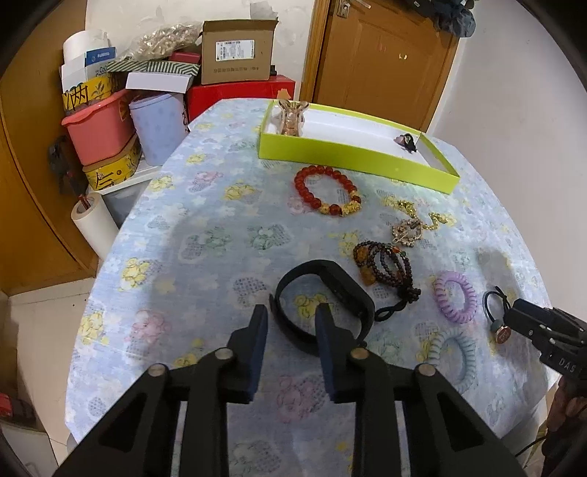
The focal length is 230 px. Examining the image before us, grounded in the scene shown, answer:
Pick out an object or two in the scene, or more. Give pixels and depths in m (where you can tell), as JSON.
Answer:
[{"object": "red bead bracelet", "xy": [327, 190]}, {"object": "gold chain", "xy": [414, 212]}, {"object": "lime green tray", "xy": [352, 157], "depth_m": 0.239}, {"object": "beige hair clip", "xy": [291, 117], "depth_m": 0.268}, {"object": "black wristband", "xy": [333, 286], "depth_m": 0.148}]

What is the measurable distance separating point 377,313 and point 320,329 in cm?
6.6

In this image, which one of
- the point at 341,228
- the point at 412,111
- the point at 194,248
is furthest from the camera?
the point at 412,111

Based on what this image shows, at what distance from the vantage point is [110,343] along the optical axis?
0.346ft

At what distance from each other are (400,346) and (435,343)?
3.0 cm

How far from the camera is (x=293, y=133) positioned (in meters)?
0.28

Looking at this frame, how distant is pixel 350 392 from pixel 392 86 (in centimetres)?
132.5

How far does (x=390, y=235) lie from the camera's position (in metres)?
0.20

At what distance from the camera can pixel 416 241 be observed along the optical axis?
7.67 inches

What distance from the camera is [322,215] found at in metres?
0.20

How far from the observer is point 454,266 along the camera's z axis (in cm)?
18.3

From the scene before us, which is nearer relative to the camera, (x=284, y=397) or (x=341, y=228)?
(x=284, y=397)

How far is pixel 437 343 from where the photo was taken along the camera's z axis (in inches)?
5.09

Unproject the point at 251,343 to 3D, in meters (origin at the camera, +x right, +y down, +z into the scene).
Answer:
(-0.015, 0.036, 0.083)

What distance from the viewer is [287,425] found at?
97mm

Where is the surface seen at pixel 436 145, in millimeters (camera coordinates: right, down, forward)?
(342, -248, 401)

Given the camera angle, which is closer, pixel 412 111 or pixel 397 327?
pixel 397 327

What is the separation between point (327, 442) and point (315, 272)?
0.367ft
